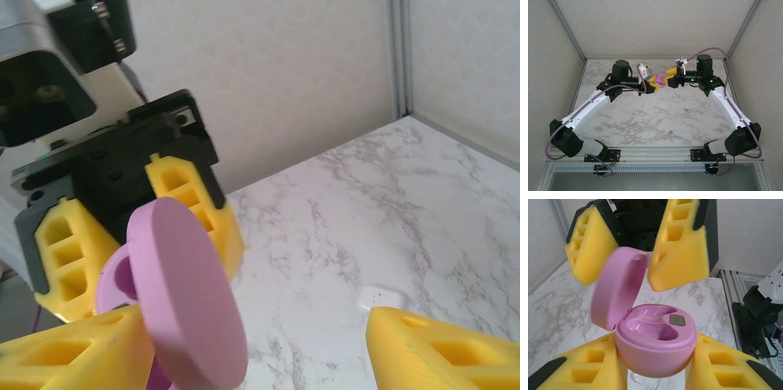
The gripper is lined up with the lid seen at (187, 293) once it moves 1.9 cm left and 1.5 cm up.
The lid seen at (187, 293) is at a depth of 8.1 cm.
